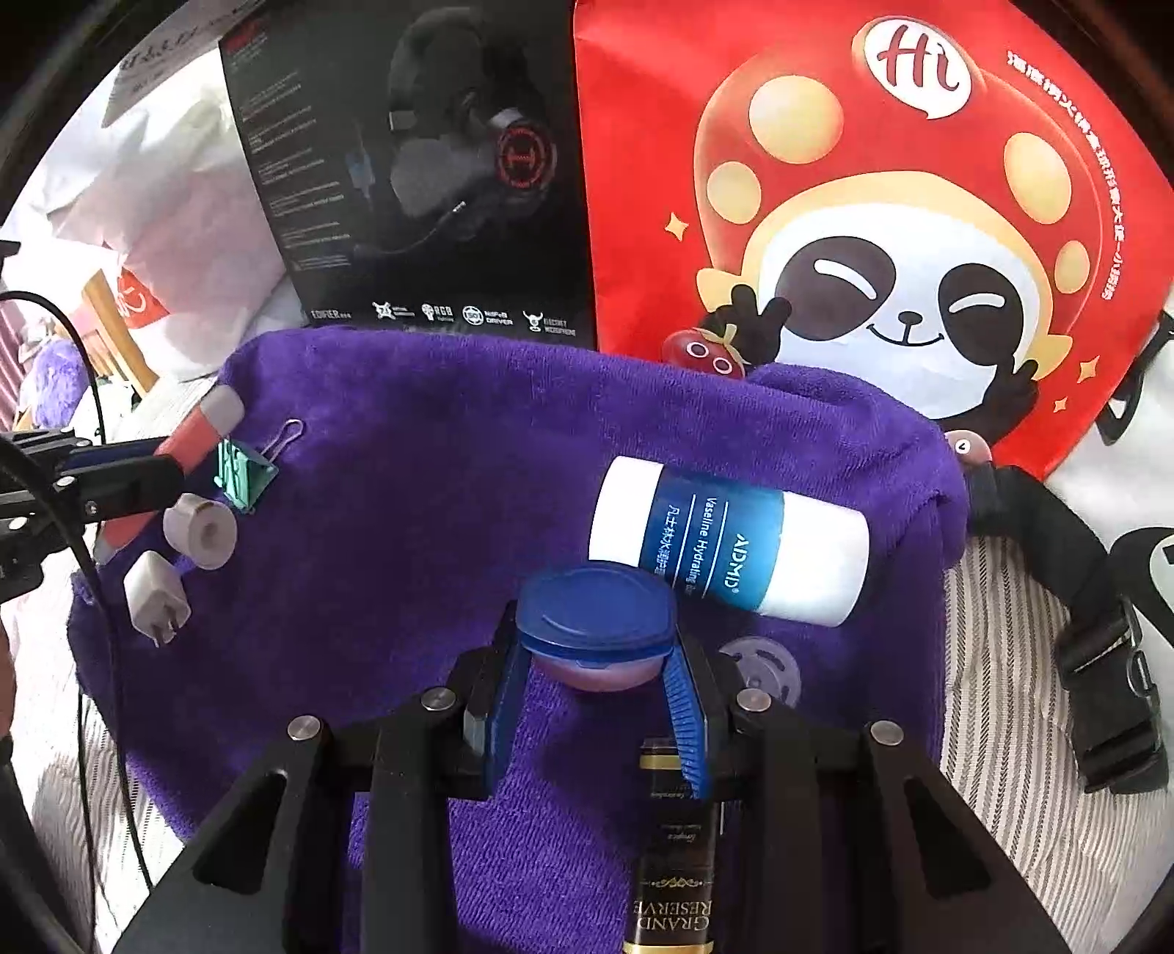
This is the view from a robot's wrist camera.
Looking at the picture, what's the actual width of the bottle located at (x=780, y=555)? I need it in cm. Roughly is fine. 3 cm
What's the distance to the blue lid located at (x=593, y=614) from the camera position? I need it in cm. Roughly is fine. 10 cm
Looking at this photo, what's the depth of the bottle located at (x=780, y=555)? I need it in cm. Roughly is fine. 11 cm
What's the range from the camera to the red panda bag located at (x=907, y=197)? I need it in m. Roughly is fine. 0.08 m
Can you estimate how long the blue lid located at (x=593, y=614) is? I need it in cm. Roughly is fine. 4 cm
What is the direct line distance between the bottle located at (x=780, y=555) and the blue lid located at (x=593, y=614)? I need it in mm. 49 mm
